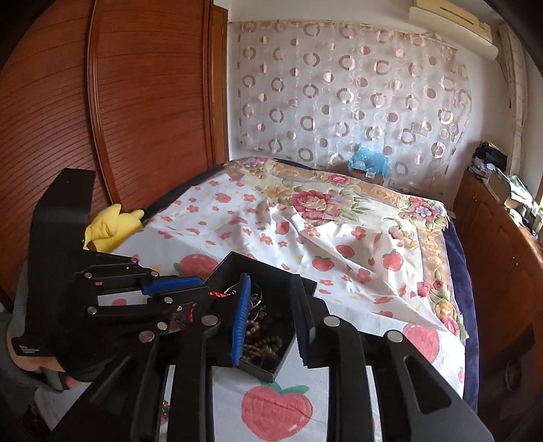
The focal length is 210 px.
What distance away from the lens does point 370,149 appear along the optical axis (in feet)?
5.510

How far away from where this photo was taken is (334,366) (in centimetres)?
5.9

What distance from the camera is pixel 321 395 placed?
0.180 metres

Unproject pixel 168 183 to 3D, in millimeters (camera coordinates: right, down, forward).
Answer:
(-548, -246, 1014)

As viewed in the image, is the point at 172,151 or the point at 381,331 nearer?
the point at 381,331

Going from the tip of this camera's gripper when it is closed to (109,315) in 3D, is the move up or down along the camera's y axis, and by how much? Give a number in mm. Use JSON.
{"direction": "down", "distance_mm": 18}

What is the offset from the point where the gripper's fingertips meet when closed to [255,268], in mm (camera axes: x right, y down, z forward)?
(-22, 16, 150)

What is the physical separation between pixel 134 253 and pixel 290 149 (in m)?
1.912

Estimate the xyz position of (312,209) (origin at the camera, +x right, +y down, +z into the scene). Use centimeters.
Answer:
(19.9, -9.2, 98.8)

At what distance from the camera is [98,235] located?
18.89 inches

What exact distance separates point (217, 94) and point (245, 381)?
2244 millimetres

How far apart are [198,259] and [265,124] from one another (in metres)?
1.946

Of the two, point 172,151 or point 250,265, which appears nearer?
point 250,265

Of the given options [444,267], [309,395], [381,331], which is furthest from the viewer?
[444,267]

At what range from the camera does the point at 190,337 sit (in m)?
0.064

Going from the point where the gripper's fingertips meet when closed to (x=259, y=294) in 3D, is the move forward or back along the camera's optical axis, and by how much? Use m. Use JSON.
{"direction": "forward", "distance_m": 0.145}

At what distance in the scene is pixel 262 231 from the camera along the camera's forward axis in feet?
2.458

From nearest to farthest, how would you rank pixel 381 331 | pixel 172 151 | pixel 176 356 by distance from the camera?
1. pixel 176 356
2. pixel 381 331
3. pixel 172 151

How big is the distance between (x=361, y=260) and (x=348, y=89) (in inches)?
60.83

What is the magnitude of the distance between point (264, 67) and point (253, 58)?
6.38 inches

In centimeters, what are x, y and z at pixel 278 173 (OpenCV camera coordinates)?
(4.7, -34.6, 128.1)

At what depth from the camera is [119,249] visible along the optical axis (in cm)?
36.0

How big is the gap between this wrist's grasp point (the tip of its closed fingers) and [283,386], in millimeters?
159

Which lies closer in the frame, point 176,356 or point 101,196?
point 176,356

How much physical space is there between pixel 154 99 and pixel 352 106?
1.564 metres

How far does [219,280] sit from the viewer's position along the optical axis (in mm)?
277

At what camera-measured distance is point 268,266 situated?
270 mm
